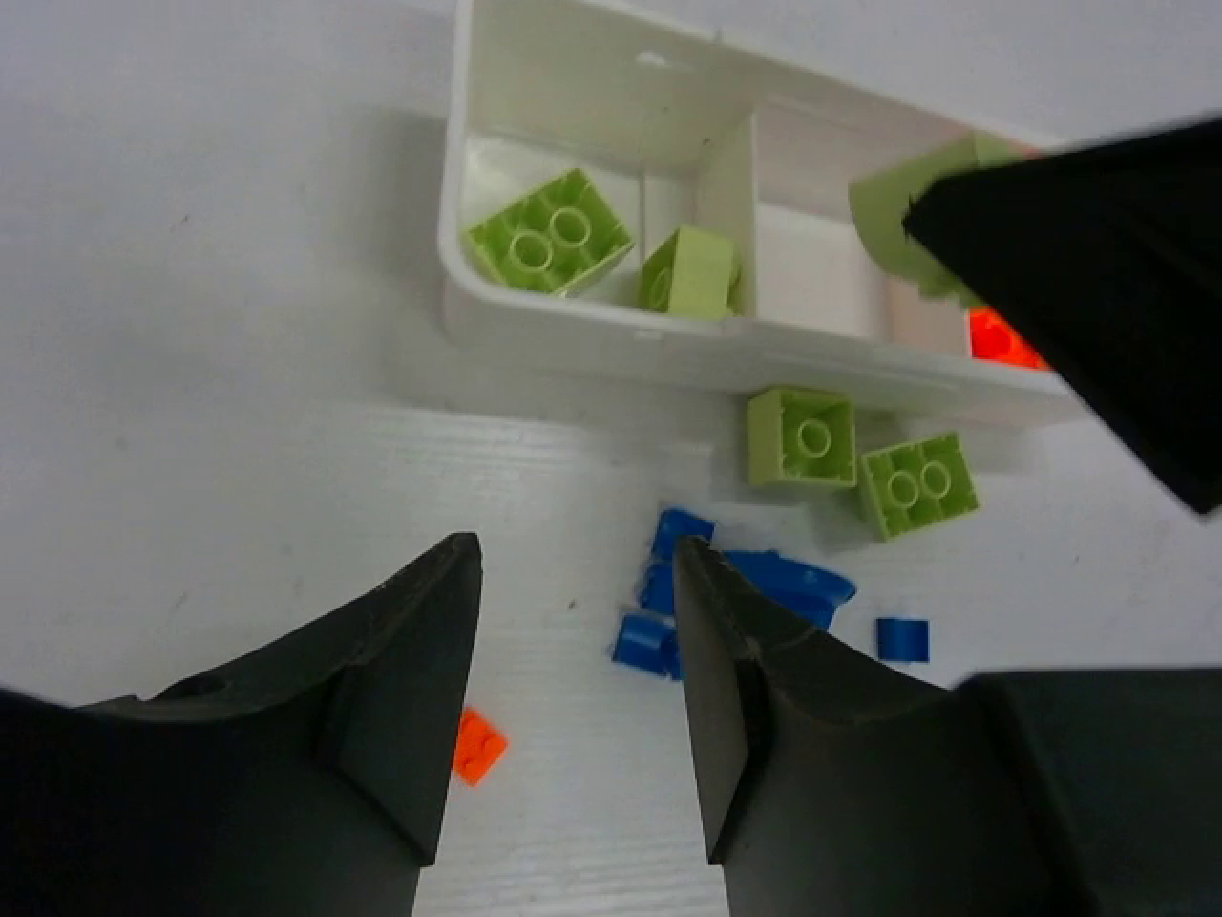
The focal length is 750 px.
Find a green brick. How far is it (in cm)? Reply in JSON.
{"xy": [913, 482], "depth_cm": 26.7}
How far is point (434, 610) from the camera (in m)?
0.112
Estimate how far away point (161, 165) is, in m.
0.217
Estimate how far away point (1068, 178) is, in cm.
13.0
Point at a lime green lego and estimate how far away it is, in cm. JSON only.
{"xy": [799, 430], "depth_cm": 25.3}
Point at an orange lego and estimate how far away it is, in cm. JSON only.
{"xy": [482, 744], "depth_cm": 21.7}
